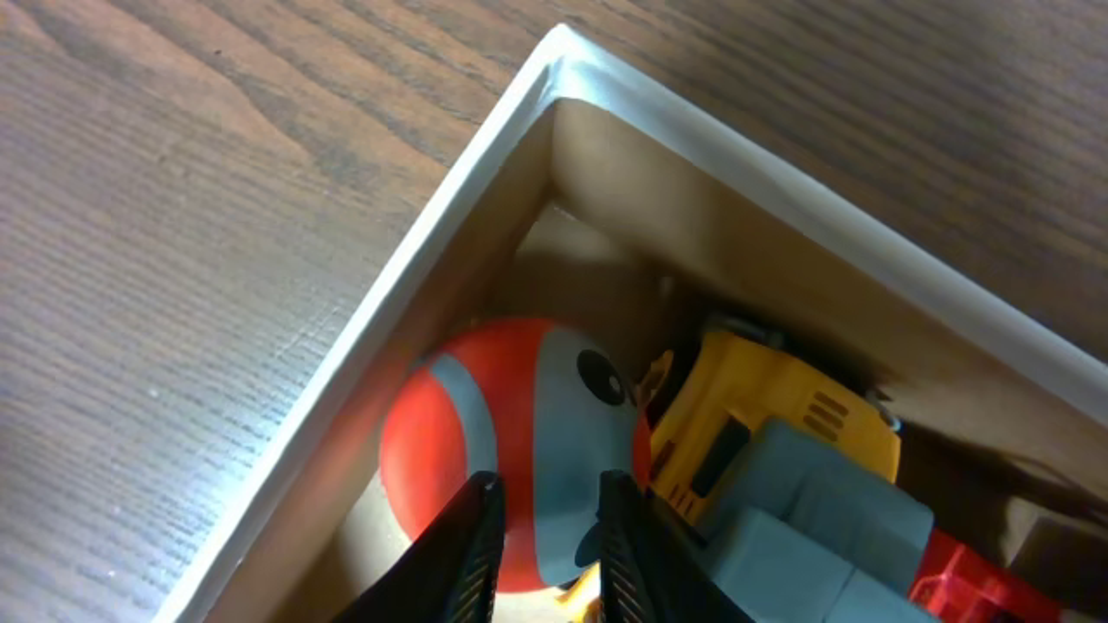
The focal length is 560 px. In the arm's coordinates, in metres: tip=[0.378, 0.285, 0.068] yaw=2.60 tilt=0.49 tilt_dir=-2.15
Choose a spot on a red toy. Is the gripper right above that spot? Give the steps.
Red toy: pixel (513, 407)
Spot straight below the gripper: (547, 501)
Gap right in the picture ≈ -0.008 m
Gap up in the picture ≈ 0.016 m
Picture right, in the arm's axes = (cos(yaw), sin(yaw)) = (cos(2.60), sin(2.60)) = (-0.857, 0.516)
Picture up, in the arm's axes = (-sin(yaw), cos(yaw)) = (-0.516, -0.857)
Move = gap right × picture right + gap up × picture up = -0.008 × (-0.857, 0.516) + 0.016 × (-0.516, -0.857) = (-0.001, -0.018) m
Goal = tip + move = (0.378, 0.285) + (-0.001, -0.018) = (0.377, 0.267) m
Distance to move = √((-0.001)² + (-0.018)²) = 0.018 m
Lined up (within 0.02 m)? 0.018 < 0.02, so yes
